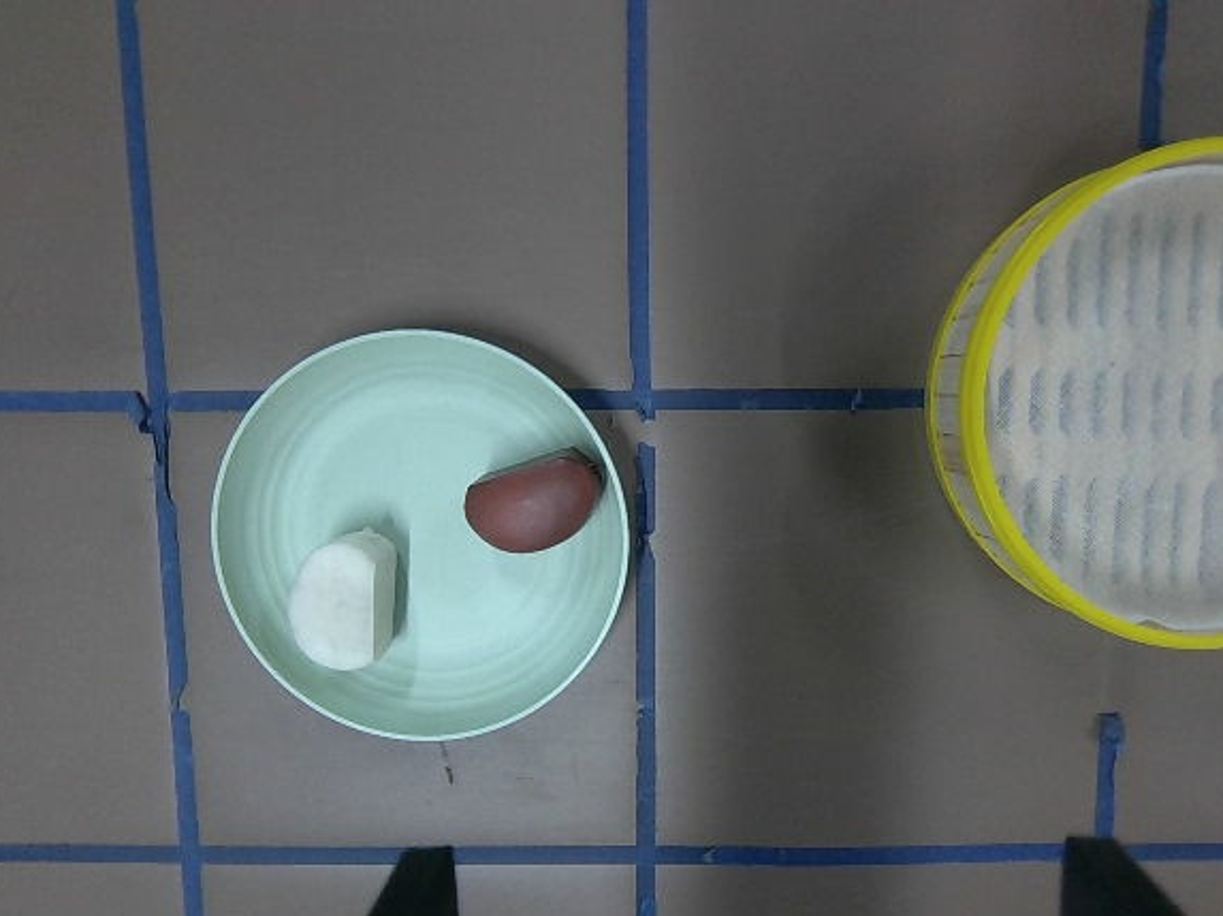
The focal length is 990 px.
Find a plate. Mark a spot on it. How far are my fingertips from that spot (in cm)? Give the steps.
Where the fingertips would meet: pixel (752, 871), depth ~ 16.0 cm
Plate: pixel (374, 436), depth ~ 48.5 cm
Forward = object depth - fingertip depth = 48.5 - 16.0 = 32.5 cm
Right of the fingertips ~ -16.0 cm
Down from the fingertips ~ -9.7 cm
Straight-line distance = sqrt(forward**2 + right**2 + down**2) = sqrt(32.5**2 + (-16.0)**2 + (-9.7)**2) = 37.5 cm
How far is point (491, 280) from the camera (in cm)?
47.9
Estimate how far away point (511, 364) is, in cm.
46.1
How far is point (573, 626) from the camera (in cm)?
49.2
